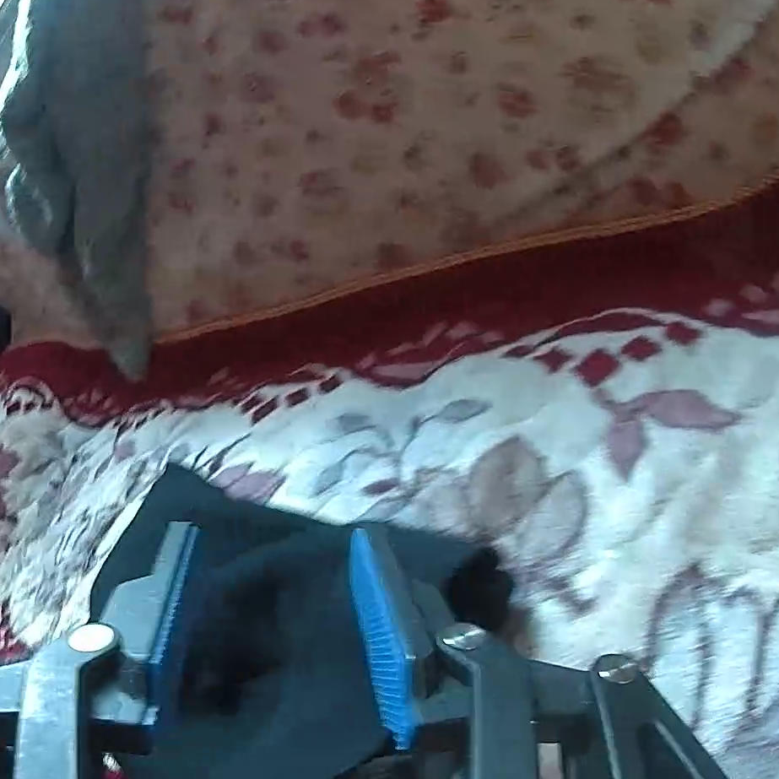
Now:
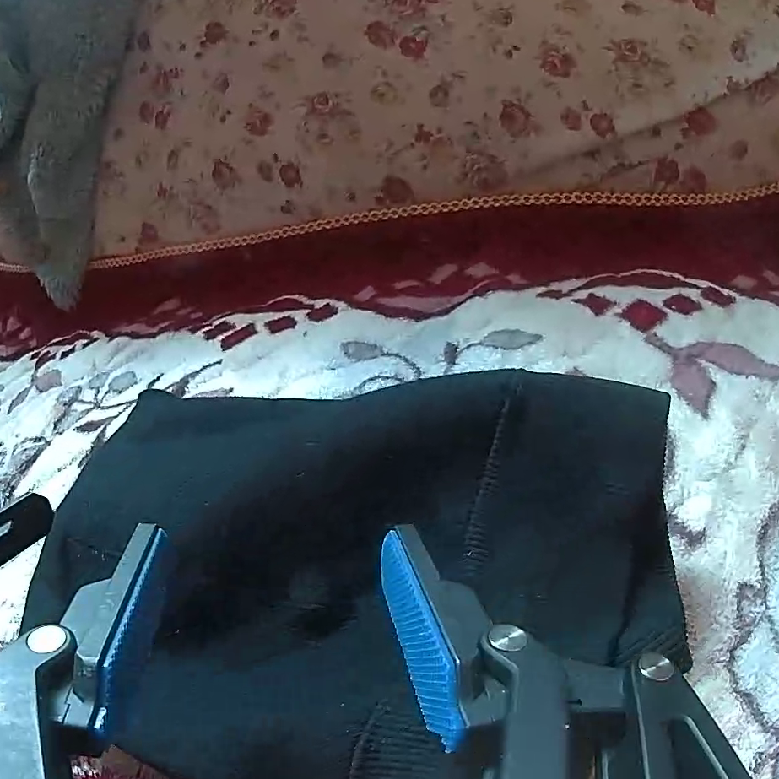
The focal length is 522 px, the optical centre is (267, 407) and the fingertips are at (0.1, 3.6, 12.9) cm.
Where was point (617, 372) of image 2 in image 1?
[554, 438]
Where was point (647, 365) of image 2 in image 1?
[586, 427]
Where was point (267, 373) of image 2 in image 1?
[281, 447]
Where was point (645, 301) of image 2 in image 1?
[603, 350]
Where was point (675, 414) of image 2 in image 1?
[598, 479]
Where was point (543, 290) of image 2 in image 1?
[510, 348]
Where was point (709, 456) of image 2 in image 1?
[619, 523]
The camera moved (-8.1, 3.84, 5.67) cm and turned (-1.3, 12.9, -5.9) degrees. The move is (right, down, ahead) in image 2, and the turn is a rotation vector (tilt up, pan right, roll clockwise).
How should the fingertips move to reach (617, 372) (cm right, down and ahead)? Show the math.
In image 1: (554, 438)
Lens distortion: too large to triangulate
Depth by eye ≈ 21.3 cm
Right of the camera ≈ 17.1 cm
Down from the camera ≈ -1.7 cm
From the fingertips = (right, down, depth) − fingertips = (17.1, -1.7, 21.3) − (0.1, 3.6, 12.9) = (17.0, -5.3, 8.4) cm
Would the fingertips close on that exact spot? no
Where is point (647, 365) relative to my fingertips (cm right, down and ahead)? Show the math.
In image 1: (586, 427)
Lens distortion: too large to triangulate
Depth by eye ≈ 20.8 cm
Right of the camera ≈ 18.8 cm
Down from the camera ≈ -2.0 cm
From the fingertips = (right, down, depth) − fingertips = (18.8, -2.0, 20.8) − (0.1, 3.6, 12.9) = (18.7, -5.6, 7.9) cm
Would the fingertips close on that exact spot? no
